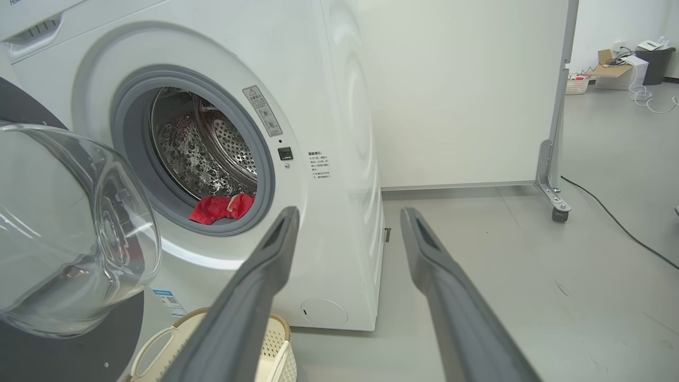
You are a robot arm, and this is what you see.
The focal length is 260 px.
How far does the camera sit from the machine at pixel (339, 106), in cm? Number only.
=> 35.0
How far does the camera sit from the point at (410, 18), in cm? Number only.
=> 66.0
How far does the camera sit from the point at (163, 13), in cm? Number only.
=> 30.4
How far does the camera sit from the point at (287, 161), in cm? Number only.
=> 37.9
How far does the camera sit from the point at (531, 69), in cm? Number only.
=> 67.2
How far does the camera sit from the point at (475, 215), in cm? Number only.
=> 80.6
